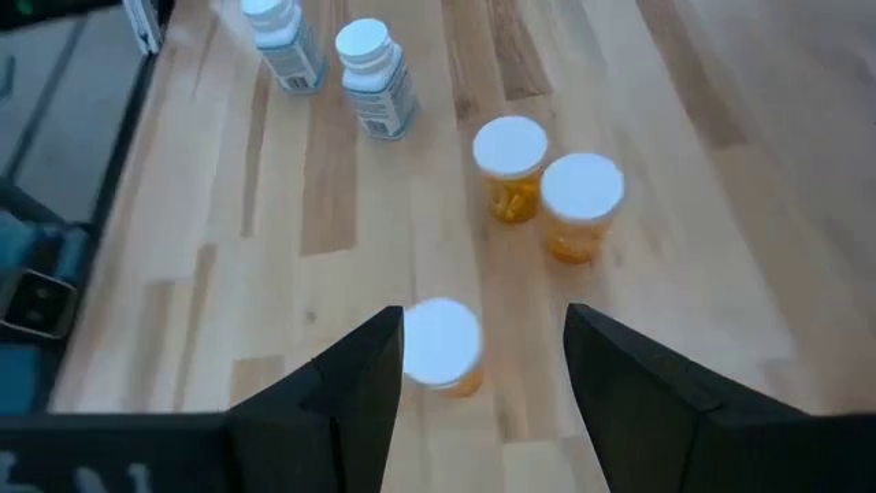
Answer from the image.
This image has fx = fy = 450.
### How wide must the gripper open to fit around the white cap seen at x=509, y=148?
~4.5 centimetres

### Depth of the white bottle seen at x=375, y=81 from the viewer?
~32.8 centimetres

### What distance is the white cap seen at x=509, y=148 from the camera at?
~27.2 centimetres

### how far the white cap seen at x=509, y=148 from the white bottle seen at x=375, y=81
~12.3 centimetres

